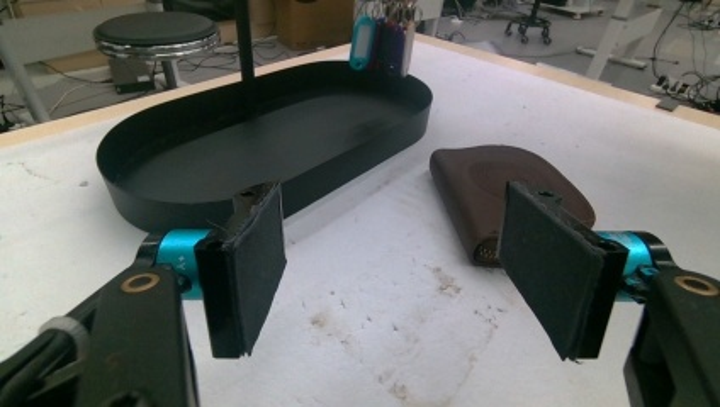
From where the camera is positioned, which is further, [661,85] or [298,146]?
[661,85]

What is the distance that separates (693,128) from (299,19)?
2433 mm

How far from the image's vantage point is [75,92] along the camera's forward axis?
71.07 inches

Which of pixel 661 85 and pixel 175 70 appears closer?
pixel 175 70

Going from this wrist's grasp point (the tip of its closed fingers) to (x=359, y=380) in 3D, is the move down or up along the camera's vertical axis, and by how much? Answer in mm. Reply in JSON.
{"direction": "down", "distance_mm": 73}

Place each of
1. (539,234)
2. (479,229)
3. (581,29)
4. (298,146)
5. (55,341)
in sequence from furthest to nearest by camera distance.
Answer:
1. (581,29)
2. (298,146)
3. (479,229)
4. (539,234)
5. (55,341)

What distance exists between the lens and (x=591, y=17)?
150.48 inches

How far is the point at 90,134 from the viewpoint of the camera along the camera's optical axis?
0.316 metres

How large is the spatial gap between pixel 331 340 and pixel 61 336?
13.2cm

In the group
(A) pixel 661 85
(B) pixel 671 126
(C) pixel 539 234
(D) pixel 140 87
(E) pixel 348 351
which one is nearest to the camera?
(C) pixel 539 234

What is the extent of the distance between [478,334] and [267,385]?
0.105 meters

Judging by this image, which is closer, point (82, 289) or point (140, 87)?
point (82, 289)

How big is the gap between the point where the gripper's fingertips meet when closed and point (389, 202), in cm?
15.5

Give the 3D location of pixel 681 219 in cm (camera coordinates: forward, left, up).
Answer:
(27.4, -24.1, -1.2)

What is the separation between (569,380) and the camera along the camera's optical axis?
17.2 centimetres

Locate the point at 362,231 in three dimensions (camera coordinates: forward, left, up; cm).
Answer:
(24.2, -0.1, -1.8)

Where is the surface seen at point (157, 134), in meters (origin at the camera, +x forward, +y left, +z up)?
(0.302, 0.167, 0.057)

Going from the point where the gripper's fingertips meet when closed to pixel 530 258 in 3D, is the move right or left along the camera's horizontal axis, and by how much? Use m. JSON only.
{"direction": "right", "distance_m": 0.033}

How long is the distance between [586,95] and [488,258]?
36.2cm

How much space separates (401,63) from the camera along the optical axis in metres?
0.346

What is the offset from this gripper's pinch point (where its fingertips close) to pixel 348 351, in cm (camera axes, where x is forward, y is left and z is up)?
(6.3, 1.5, -6.4)

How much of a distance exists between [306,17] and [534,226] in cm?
267.7

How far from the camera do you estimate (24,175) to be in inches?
10.52

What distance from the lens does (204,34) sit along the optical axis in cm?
100.2

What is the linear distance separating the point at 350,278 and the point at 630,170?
11.03 inches

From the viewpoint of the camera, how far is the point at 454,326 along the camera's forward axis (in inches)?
7.51

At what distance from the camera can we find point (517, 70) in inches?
20.44
